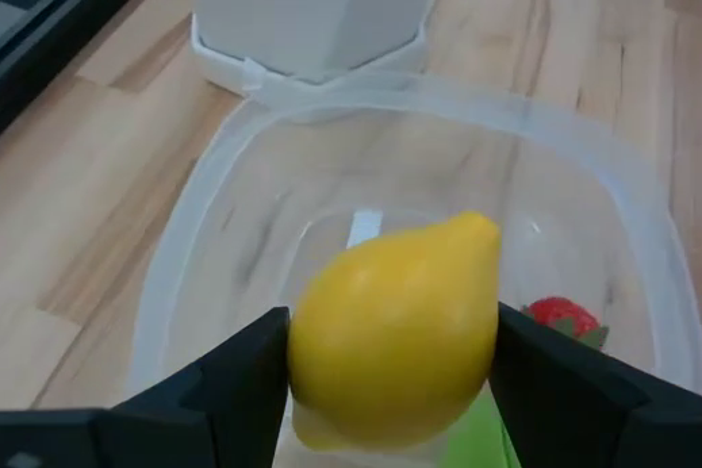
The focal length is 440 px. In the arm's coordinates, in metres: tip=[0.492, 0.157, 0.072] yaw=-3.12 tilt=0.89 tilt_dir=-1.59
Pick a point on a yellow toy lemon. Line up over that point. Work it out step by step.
Yellow toy lemon: pixel (396, 329)
Where the gripper would land: (384, 324)
Offset right in the image: about -0.001 m
Offset up in the image: about -0.012 m
Image right, in the arm's axes = (cos(yaw), sin(yaw)) = (cos(-3.12), sin(-3.12)) = (-1.000, -0.022)
Image up, in the arm's axes = (-sin(yaw), cos(yaw)) = (0.022, -1.000)
Move = offset right * image right + offset up * image up = -0.001 * (-1.000, -0.022) + (-0.012) * (0.022, -1.000) = (0.001, 0.012) m
New position = tip + move = (0.492, 0.157) + (0.001, 0.012) = (0.493, 0.169) m
Distance to move = sqrt(0.001^2 + 0.012^2) = 0.012 m
Lined up to begin with (within 0.02 m)? 0.012 < 0.02, so yes
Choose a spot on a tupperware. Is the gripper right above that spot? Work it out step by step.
Tupperware: pixel (644, 257)
Where the gripper would land: (384, 324)
Offset right in the image: about 0.099 m
Offset up in the image: about 0.036 m
Image right, in the arm's axes = (cos(yaw), sin(yaw)) = (cos(-3.12), sin(-3.12)) = (-1.000, -0.022)
Image up, in the arm's axes = (-sin(yaw), cos(yaw)) = (0.022, -1.000)
Move = offset right * image right + offset up * image up = 0.099 * (-1.000, -0.022) + 0.036 * (0.022, -1.000) = (-0.098, -0.038) m
New position = tip + move = (0.492, 0.157) + (-0.098, -0.038) = (0.394, 0.119) m
Distance to move = sqrt((-0.098)^2 + (-0.038)^2) = 0.105 m
Lined up (within 0.02 m)? 0.105 >= 0.02, so no
